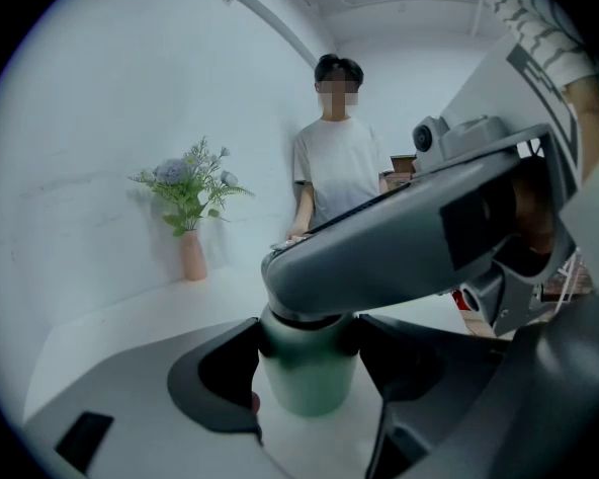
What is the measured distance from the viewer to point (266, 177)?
596mm

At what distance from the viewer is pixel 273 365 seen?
9.2 centimetres

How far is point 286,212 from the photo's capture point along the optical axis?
2.376 feet

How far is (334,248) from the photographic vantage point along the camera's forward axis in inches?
1.43

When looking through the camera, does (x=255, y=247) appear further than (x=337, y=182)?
No

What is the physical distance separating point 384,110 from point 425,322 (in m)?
1.684

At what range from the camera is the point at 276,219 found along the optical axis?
66.8 centimetres

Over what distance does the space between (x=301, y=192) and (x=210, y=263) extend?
0.577m

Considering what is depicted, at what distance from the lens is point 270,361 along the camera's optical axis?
0.093 metres

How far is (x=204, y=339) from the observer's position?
66mm

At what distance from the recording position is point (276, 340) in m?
0.086

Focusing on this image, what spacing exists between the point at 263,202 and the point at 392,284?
609 mm

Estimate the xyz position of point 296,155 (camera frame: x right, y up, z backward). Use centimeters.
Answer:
(-1.5, 44.0, -74.3)

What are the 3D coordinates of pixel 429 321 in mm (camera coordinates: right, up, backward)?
(202, -127, -175)

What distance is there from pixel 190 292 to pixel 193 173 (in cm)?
25.5

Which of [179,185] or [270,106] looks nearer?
[179,185]

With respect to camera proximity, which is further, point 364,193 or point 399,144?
point 399,144

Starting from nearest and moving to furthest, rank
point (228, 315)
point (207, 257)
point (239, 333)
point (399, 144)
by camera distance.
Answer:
point (239, 333) < point (228, 315) < point (207, 257) < point (399, 144)

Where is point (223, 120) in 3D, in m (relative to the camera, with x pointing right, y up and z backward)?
(-0.251, 0.392, -0.400)

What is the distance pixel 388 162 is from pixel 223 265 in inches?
33.33

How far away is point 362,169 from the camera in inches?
25.38

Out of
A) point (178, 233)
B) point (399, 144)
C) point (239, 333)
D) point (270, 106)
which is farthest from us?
point (399, 144)

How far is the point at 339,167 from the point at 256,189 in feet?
1.298
